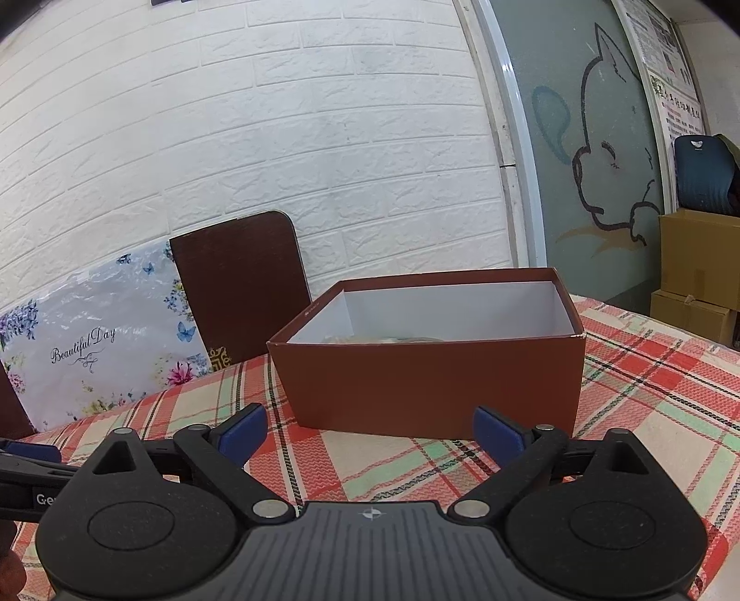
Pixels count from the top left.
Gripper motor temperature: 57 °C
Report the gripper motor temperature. The gripper motor temperature is 57 °C.
The box at (429,383) to the point at (510,351), how far? 2.8 inches.
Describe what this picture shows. A gripper with two dark jaws faces an open reddish-brown box with a white interior on a plaid cloth, with a floral bag, a white brick wall and cardboard boxes behind it.
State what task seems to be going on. Reaching toward an open box
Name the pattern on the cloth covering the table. Plaid
